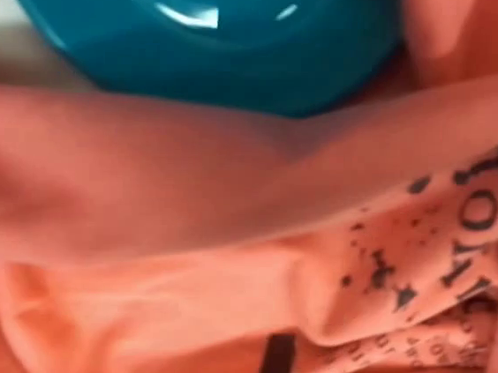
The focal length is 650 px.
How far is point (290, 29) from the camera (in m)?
0.158
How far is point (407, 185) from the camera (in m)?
0.157
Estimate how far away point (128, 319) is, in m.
0.200
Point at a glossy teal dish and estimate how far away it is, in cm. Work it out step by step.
Location: (260, 34)
Edge pixels: (47, 37), (400, 37)
Apparent size = 400 − 47 = 353 px
Physical size ≈ 8.5 cm
Distance from the camera = focal length × physical size ÷ apparent size = 650 × 8.5 ÷ 353 = 15.7 cm
